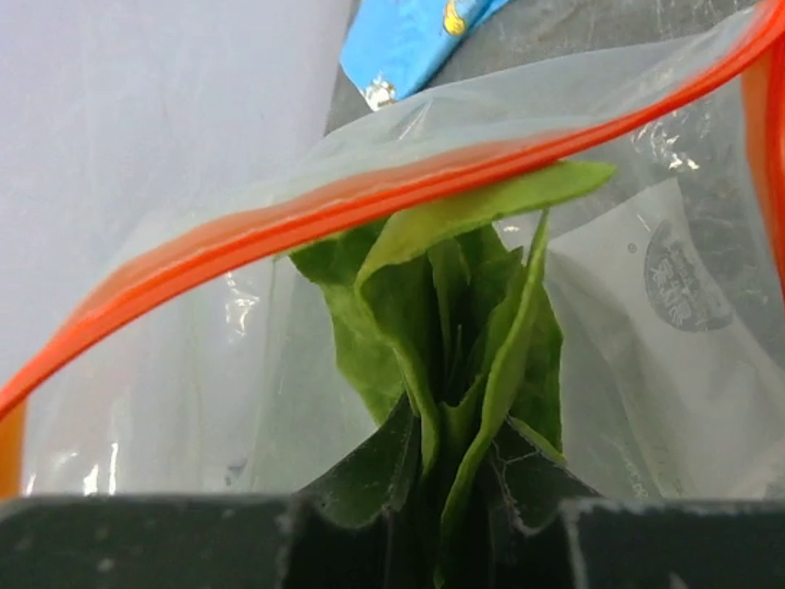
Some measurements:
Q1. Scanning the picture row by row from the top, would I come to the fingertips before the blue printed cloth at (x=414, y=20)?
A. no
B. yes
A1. A. no

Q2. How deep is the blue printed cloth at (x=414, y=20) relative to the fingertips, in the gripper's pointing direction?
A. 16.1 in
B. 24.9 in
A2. A. 16.1 in

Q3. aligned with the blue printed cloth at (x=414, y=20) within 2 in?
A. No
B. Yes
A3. A. No

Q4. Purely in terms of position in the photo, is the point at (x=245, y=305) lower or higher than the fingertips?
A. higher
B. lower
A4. A. higher

